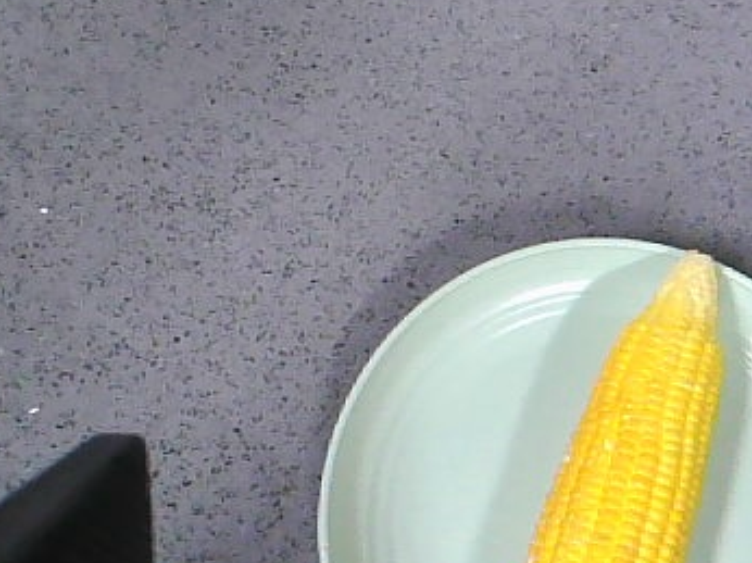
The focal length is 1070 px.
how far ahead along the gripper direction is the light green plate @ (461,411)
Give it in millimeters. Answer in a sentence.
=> For the fingertips to be even with the light green plate @ (461,411), the arm must advance 251mm.
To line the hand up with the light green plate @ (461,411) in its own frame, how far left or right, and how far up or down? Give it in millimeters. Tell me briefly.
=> The gripper should go 9mm left and 132mm down.
